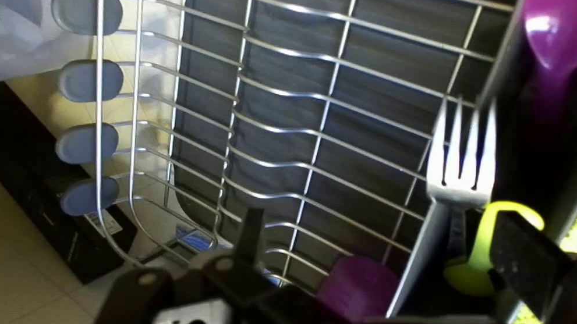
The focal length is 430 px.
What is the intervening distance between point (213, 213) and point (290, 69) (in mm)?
173

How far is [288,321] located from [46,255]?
641 millimetres

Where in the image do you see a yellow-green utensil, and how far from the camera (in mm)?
[480, 250], 242 mm

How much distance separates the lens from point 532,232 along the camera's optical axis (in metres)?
0.133

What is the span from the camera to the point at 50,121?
0.655 metres

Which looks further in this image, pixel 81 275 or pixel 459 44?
pixel 81 275

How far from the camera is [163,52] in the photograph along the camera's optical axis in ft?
1.381

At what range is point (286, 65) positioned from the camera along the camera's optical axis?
0.356 metres

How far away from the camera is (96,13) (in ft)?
1.153

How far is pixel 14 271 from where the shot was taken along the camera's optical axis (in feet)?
1.917

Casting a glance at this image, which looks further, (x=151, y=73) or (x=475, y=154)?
(x=151, y=73)

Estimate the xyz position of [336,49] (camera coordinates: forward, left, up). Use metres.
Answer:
(0.330, -0.037, 0.086)

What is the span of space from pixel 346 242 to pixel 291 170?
0.078 meters

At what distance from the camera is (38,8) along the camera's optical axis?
0.499 m

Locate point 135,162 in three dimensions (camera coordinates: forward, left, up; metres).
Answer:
(0.462, 0.164, 0.000)

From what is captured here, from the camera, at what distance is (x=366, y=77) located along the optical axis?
12.72 inches

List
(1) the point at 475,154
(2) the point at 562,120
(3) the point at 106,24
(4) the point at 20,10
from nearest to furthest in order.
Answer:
(1) the point at 475,154 < (2) the point at 562,120 < (3) the point at 106,24 < (4) the point at 20,10

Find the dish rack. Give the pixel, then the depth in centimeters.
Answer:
(304, 107), 35.5 centimeters

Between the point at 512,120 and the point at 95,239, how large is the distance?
0.518 metres

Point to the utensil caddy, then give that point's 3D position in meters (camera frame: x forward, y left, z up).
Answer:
(422,256), at (0.232, -0.074, -0.052)
